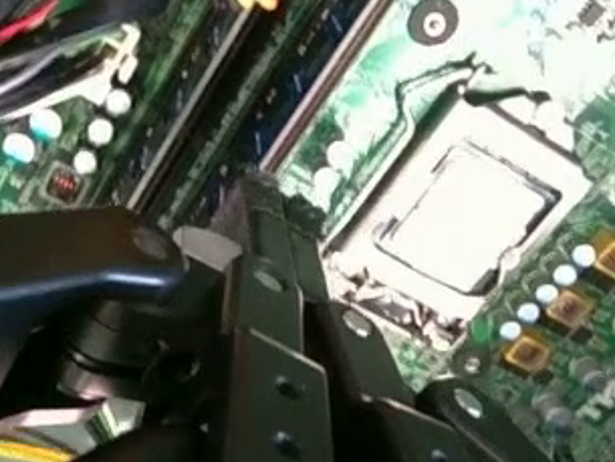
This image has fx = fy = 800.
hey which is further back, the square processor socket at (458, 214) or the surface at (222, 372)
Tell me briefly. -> I think the square processor socket at (458, 214).
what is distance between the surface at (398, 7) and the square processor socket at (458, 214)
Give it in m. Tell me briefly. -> ~0.057 m
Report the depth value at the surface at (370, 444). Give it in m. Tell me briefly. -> 0.098 m.
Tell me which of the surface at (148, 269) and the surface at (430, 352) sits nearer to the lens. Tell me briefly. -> The surface at (148, 269), it seems.
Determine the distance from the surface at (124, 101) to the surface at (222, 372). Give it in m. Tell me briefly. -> My estimate is 0.109 m.
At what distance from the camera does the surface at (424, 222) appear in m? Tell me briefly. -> Looks like 0.216 m.
